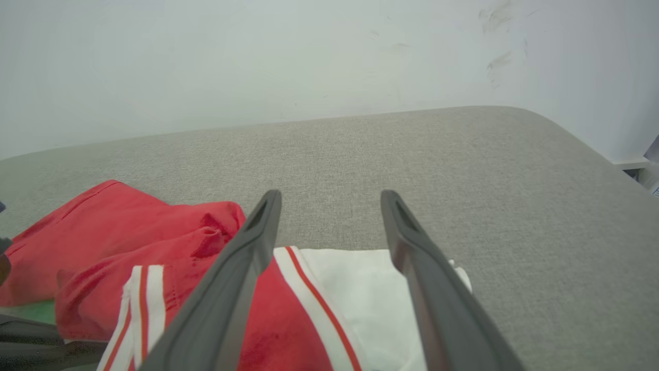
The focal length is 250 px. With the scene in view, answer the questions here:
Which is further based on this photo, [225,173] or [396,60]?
[396,60]

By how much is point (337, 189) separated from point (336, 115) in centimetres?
37.0

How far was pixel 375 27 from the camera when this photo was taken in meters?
0.485

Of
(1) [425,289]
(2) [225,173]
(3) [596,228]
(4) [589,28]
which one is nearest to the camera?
(1) [425,289]

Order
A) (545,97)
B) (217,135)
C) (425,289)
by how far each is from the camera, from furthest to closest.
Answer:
(545,97) > (217,135) > (425,289)

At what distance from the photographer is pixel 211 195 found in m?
0.277

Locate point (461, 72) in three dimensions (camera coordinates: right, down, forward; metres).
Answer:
(0.285, -0.236, 0.532)

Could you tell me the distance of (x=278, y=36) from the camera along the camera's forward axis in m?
0.496

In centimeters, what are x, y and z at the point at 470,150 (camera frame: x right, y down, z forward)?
(17.4, -4.0, 30.4)

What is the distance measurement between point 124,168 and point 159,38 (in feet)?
1.032

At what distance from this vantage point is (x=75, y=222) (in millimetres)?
235

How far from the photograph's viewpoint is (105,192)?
0.875ft

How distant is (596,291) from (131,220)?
1.229ft

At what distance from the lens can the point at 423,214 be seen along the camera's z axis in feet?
0.757

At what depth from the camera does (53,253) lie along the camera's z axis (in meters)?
0.210

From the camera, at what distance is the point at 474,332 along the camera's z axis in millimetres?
56

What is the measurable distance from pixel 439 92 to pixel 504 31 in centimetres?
16.0

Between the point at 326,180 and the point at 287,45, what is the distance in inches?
14.42

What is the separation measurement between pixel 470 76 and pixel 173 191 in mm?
598

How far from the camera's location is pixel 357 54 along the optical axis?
1.687 ft

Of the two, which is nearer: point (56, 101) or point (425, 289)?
point (425, 289)

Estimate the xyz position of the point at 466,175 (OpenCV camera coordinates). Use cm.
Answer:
(14.8, -0.8, 26.7)

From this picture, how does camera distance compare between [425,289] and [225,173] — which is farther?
[225,173]
